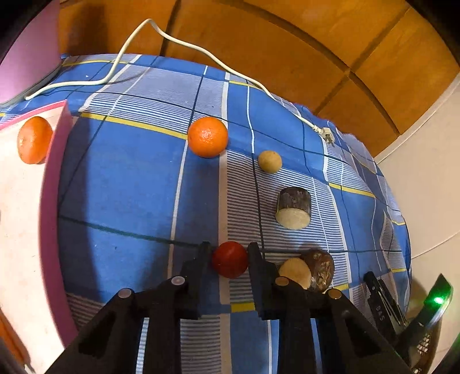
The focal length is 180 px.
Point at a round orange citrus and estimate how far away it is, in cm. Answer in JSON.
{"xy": [207, 136], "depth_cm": 14.3}
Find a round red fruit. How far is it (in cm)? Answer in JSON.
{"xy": [230, 259], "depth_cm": 10.9}
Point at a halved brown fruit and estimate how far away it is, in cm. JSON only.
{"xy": [306, 272], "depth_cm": 12.3}
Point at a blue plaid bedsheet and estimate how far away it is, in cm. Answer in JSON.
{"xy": [129, 178], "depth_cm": 12.5}
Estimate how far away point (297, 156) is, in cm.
23.6
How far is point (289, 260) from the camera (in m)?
0.125
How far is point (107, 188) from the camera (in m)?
0.113
